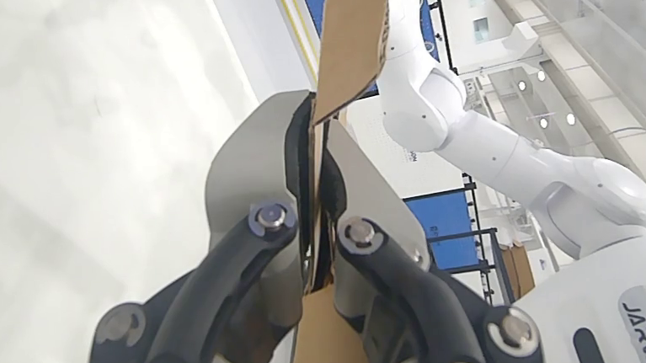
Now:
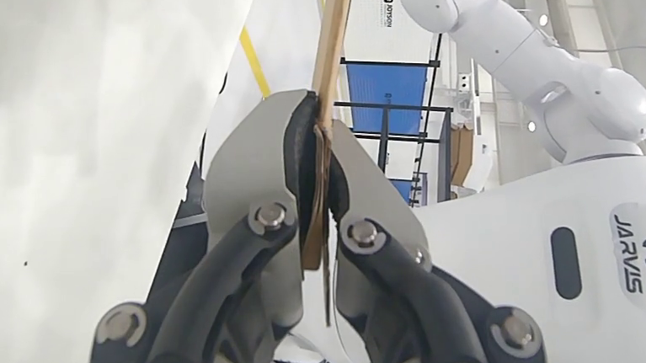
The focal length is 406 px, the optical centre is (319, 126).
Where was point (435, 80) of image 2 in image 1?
[478, 202]
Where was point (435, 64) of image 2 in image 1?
[471, 186]
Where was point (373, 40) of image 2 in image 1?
[405, 174]
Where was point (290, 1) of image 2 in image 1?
hidden
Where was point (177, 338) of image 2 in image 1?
on the gripper
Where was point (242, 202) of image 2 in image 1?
on the gripper
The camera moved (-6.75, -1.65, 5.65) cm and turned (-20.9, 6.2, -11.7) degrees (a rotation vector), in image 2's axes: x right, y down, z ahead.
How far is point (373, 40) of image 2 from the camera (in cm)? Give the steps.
Match in image 1: (405, 174)
Lens distortion: small
With the camera's turn undone = (405, 174) rotated by (20.9, -6.2, 11.7) degrees = (365, 37)
Disparity in x = 365 - 373 = -8 px, too small to triangulate
Depth ≈ 383.6 cm
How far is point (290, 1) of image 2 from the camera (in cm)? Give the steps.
Match in image 1: hidden, so can't triangulate
Depth ≈ 287.5 cm
